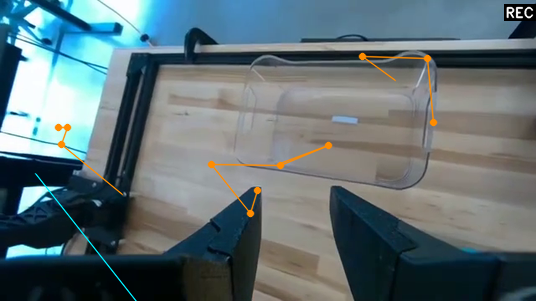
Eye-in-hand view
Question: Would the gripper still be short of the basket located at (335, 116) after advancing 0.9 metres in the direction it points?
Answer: no

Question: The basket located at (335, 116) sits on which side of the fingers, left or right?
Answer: right

